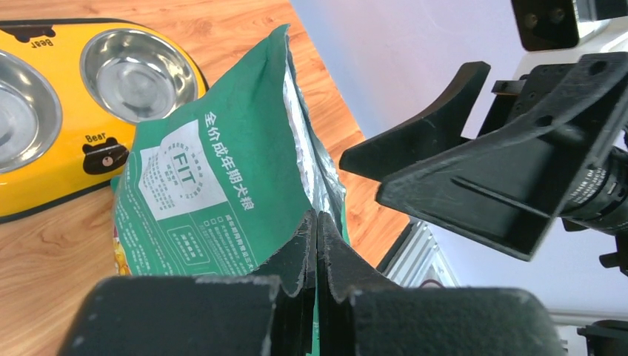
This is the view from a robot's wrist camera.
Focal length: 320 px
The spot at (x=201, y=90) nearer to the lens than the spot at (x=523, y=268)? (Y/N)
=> Y
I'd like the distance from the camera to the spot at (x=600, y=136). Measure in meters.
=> 0.139 m
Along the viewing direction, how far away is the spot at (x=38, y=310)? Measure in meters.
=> 0.337 m
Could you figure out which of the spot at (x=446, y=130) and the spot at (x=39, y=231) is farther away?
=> The spot at (x=39, y=231)
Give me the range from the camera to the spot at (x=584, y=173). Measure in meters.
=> 0.146 m
